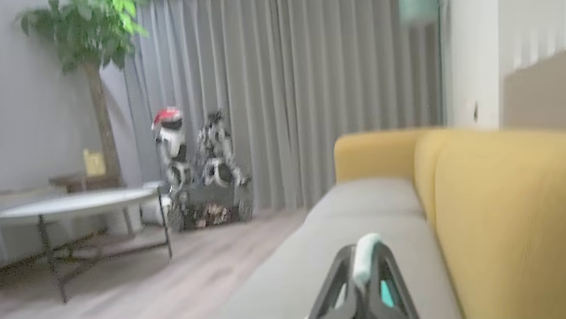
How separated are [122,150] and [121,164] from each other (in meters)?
0.162

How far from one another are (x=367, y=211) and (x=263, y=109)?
8.109 feet

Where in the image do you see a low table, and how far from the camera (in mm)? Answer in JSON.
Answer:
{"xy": [74, 203], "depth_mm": 2302}

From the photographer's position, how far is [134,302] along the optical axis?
1.995 metres

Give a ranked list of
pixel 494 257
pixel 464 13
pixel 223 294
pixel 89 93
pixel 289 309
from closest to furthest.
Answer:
pixel 494 257, pixel 289 309, pixel 223 294, pixel 464 13, pixel 89 93

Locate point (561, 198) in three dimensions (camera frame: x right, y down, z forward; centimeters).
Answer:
(35.0, 4.5, 45.1)

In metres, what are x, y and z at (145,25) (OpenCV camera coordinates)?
(-1.267, -1.244, 4.341)

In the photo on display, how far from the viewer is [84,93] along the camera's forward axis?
380.7 centimetres

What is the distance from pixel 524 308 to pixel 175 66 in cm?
416.7

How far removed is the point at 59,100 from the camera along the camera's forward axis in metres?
3.554

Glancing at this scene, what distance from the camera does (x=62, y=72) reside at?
3625mm

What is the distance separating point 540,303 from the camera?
17.95 inches

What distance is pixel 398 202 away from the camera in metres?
1.899

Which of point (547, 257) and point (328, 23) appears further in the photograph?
point (328, 23)

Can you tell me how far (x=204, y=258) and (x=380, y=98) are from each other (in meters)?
2.169

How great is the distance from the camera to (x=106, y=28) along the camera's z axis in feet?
11.497

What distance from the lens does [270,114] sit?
13.252 ft

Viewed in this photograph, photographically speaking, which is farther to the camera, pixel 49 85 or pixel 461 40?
pixel 49 85
